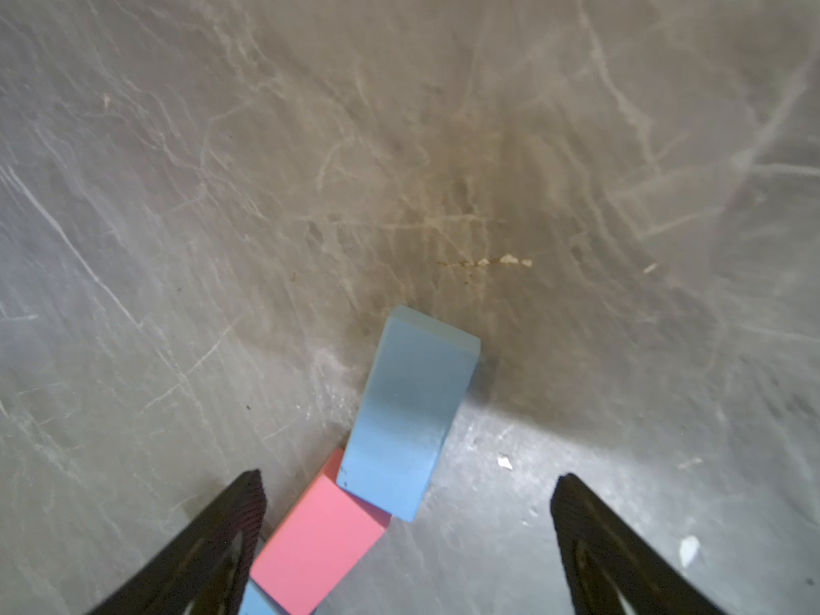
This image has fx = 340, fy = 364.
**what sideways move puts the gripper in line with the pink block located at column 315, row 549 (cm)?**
3.1 centimetres to the left

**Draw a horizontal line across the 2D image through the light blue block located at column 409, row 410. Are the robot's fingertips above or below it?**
Below

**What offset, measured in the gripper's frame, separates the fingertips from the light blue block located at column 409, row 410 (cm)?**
0.3 centimetres to the right / 1.1 centimetres up / 1.8 centimetres forward

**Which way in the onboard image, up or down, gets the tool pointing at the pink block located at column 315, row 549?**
Down

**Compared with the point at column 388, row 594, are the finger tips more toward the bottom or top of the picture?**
Top

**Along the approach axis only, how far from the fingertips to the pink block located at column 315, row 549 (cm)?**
Approx. 1.1 centimetres

